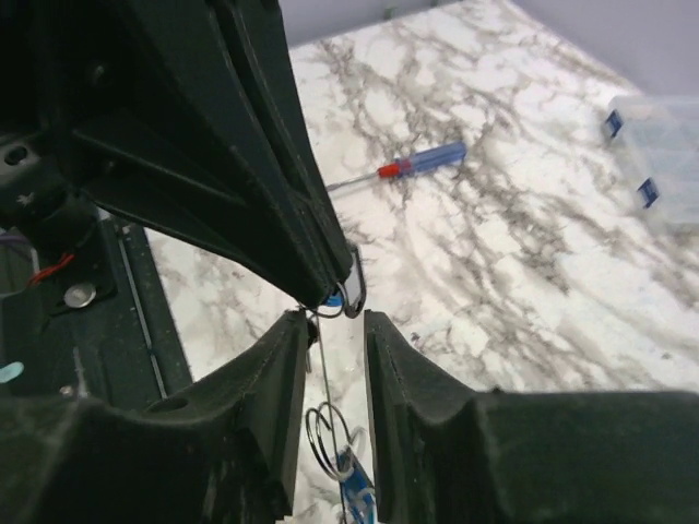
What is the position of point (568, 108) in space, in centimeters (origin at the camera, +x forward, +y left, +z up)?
(60.8, -30.9, 22.5)

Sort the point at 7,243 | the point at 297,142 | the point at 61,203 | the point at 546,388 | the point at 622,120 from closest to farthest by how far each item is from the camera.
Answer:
the point at 297,142
the point at 546,388
the point at 61,203
the point at 7,243
the point at 622,120

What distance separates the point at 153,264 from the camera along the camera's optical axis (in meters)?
0.48

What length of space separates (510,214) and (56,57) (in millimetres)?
486

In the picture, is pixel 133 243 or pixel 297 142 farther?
pixel 133 243

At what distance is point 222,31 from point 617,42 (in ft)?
2.46

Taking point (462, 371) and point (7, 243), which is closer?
point (462, 371)

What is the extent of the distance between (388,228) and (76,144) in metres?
0.40

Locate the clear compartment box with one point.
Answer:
[656, 149]

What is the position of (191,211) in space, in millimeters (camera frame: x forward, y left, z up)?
(128, 48, 16)

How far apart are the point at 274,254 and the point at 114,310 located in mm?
395

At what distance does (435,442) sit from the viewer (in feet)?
0.14

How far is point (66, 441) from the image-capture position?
32 mm

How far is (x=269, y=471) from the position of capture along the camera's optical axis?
84mm

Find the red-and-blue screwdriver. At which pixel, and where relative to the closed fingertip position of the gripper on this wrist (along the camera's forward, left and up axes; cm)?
(406, 166), offset (37.9, -7.2, 14.1)

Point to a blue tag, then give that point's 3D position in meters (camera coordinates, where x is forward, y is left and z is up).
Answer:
(352, 480), at (0.356, 0.001, -0.181)

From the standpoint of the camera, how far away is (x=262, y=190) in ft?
0.35

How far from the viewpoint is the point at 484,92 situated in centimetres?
62.8

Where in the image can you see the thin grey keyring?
[319, 437]

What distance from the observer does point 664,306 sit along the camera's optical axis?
1.450ft

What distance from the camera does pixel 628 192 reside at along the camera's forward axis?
1.720 ft
